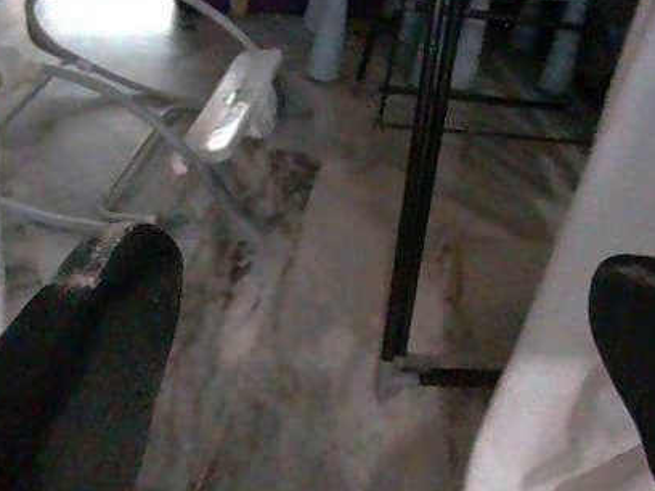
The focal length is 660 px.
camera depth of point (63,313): 7.1 cm.
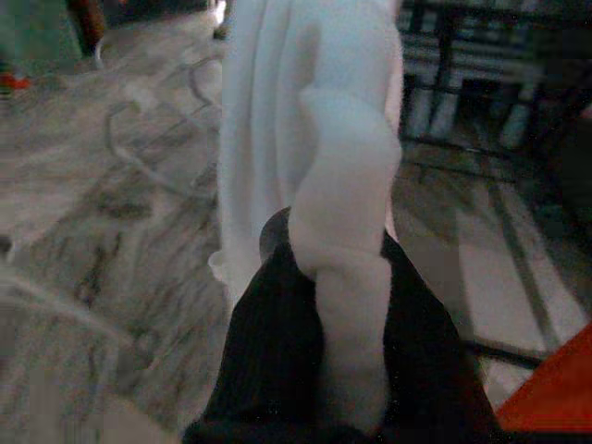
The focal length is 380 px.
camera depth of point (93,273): 91.1 cm.
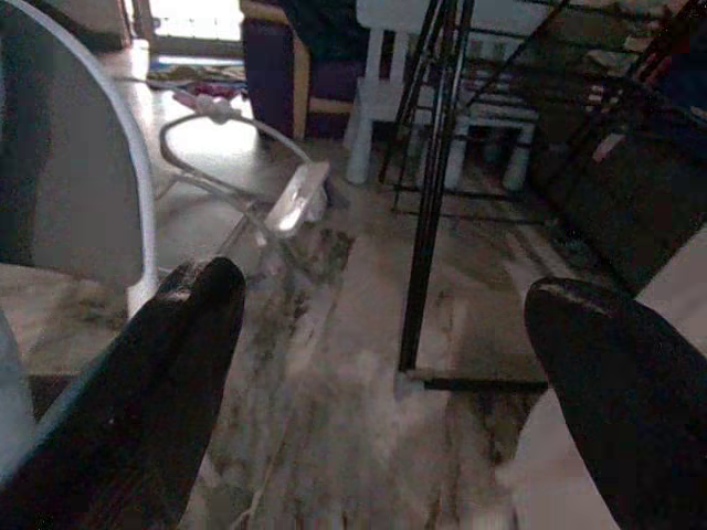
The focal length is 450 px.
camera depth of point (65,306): 95.1 cm.
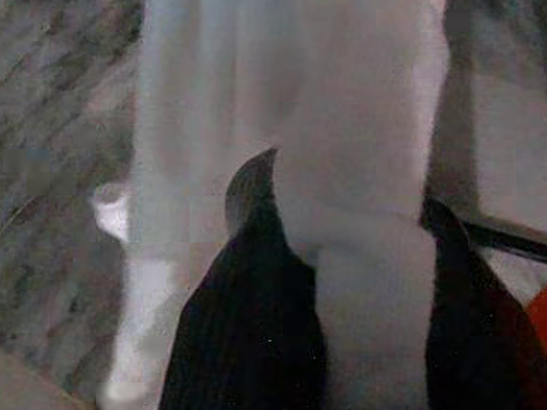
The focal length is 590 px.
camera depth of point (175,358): 6.0 cm.
